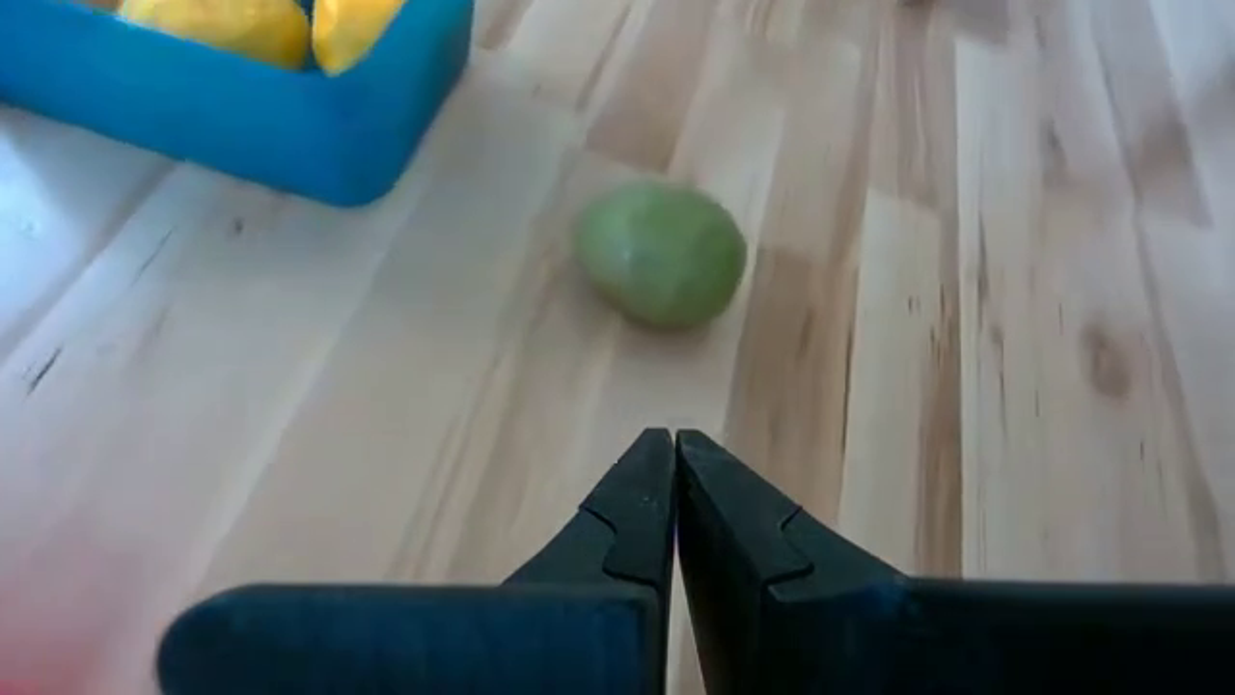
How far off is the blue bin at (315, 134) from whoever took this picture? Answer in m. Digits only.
0.197
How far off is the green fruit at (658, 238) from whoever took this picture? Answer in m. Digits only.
0.201
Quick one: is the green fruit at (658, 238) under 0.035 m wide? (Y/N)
N
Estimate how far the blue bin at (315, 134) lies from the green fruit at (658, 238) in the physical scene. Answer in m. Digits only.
0.114
